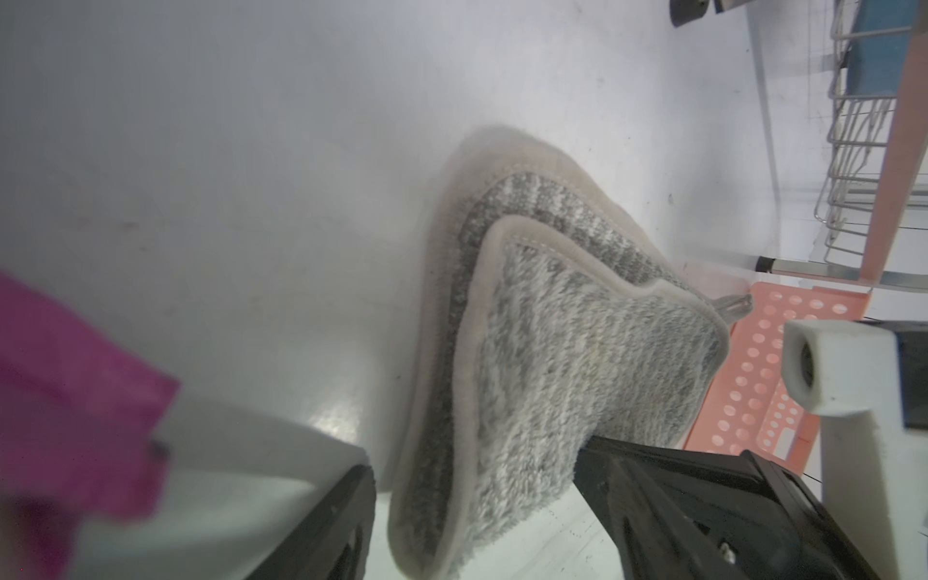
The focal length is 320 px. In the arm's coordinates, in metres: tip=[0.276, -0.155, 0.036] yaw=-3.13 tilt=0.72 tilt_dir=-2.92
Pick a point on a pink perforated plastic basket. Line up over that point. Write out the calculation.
Pink perforated plastic basket: at (752, 417)
Going straight down, the gripper lands at: (456, 457)
Error right in the image ≈ 0.281 m
Error up in the image ≈ -0.108 m (as if seen from straight overhead; perspective puts the point's pixel above the landing spot)
Image right, in the arm's axes = (cos(yaw), sin(yaw)) = (cos(-3.13), sin(-3.13)) = (-1.000, -0.012)
Image up, in the arm's axes = (-sin(yaw), cos(yaw)) = (0.012, -1.000)
Move = error right × image right + error up × image up = 0.281 × (-1.000, -0.012) + (-0.108) × (0.012, -1.000) = (-0.282, 0.105) m
New position = tip + move = (0.276, -0.155) + (-0.282, 0.105) = (-0.006, -0.050) m
Length of the move = √((-0.282)² + 0.105²) = 0.301 m
Lined up already (within 0.02 m)? 0.301 ≥ 0.02, so no
